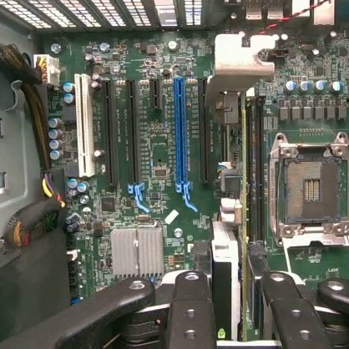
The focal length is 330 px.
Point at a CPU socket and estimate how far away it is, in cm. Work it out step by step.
Location: (310, 185)
Edge pixels: (310, 144), (312, 242)
Apparent span = √((312 - 310)² + (242 - 144)²) = 98 px
Real span ≈ 8.6 cm
Distance from the camera = focal length · real span / apparent span = 330 · 8.6 / 98 = 29.0 cm
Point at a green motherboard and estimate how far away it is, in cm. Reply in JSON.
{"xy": [151, 162], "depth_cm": 29.0}
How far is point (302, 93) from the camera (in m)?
0.289
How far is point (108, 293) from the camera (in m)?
0.095
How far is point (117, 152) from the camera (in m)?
0.287
